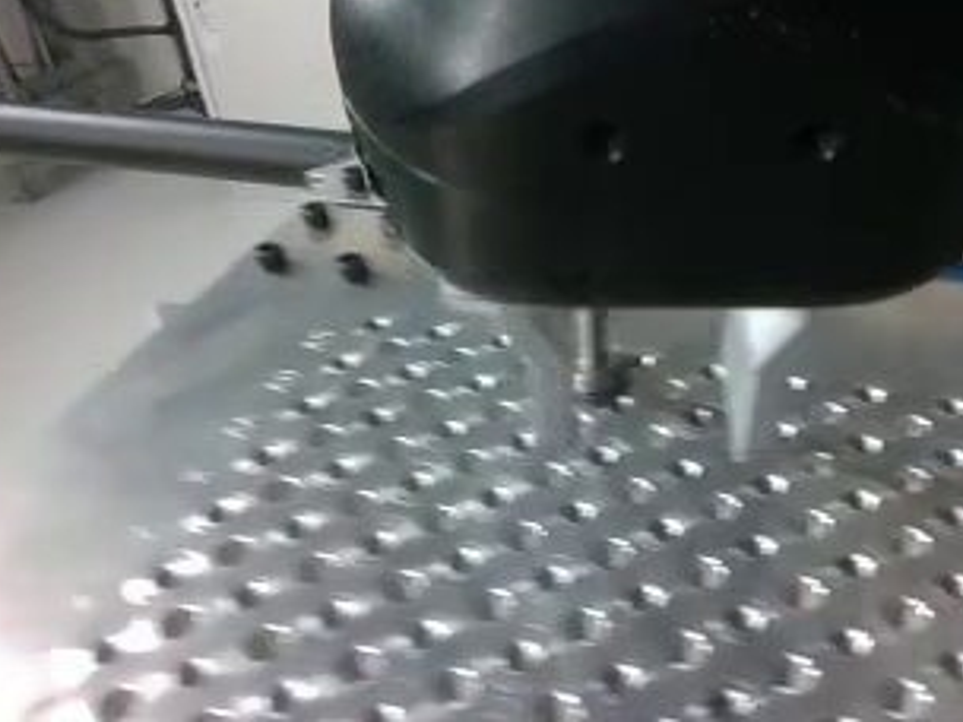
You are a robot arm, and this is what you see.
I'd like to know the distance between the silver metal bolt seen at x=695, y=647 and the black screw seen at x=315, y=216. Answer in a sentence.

In the real scene, the silver metal bolt seen at x=695, y=647 and the black screw seen at x=315, y=216 are separated by 214 millimeters, point to point.

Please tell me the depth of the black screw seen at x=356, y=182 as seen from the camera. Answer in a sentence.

The estimated depth of the black screw seen at x=356, y=182 from the camera is 357 millimeters.

